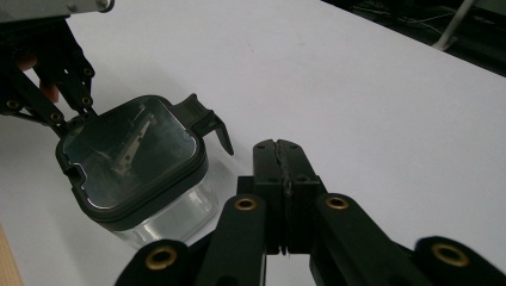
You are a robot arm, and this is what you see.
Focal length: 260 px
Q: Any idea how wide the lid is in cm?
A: 9.0
